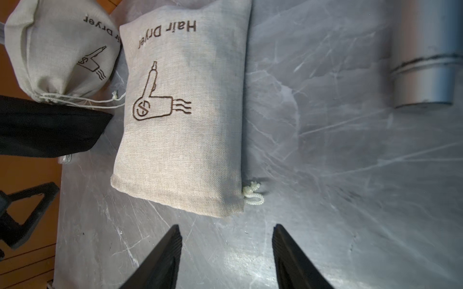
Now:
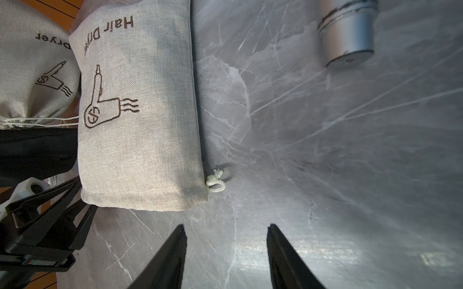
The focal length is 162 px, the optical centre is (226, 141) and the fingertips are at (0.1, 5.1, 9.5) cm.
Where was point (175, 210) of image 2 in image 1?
[214, 216]
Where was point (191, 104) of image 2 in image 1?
[238, 114]
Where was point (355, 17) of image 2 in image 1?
[441, 69]
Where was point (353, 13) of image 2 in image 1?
[440, 66]
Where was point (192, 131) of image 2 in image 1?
[237, 141]
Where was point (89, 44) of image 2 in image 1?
[148, 40]
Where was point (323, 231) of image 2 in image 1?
[363, 265]
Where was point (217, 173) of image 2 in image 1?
[254, 185]
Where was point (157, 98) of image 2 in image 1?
[210, 104]
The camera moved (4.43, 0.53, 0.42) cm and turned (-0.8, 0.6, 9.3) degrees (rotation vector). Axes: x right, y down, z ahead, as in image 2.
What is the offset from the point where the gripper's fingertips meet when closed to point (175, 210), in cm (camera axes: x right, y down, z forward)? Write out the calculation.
In image 1: (214, 216)
Lens distortion: small
With the camera's turn undone = (214, 216) rotated by (0.8, -0.6, -9.3) degrees = (224, 214)
Parallax in x = 224 - 175 = 49 px
Pixels from centre = 224 - 226 = -2 px
Depth = (focal length * move right - pixels from centre * move ahead) / parallax = (162 * 4.43 - (-2) * 0.42) / 49 = (717.66 - (-0.84)) / 49 = 718.5 / 49 = 14.7 cm
Right of the camera: about -4.6 cm
Down from the camera: about 5.9 cm
Offset = (right, down, depth) - fingertips = (-4.6, 5.9, 14.7) - (0.1, 5.1, 9.5) = (-4.7, 0.8, 5.2) cm
Is that point where the fingertips would close? no
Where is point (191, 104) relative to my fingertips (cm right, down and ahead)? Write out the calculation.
In image 1: (238, 114)
Lens distortion: small
With the camera's turn undone = (238, 114) rotated by (0.8, -0.6, -9.3) degrees = (232, 110)
Parallax in x = 232 - 191 = 41 px
Pixels from centre = 232 - 226 = 6 px
Depth = (focal length * move right - pixels from centre * move ahead) / parallax = (162 * 4.43 - 6 * 0.42) / 41 = (717.66 - 2.52) / 41 = 715.14 / 41 = 17.4 cm
Right of the camera: about -3.8 cm
Down from the camera: about -3.6 cm
Offset = (right, down, depth) - fingertips = (-3.8, -3.6, 17.4) - (0.1, 5.1, 9.5) = (-3.9, -8.7, 7.9) cm
Is that point where the fingertips would close? no
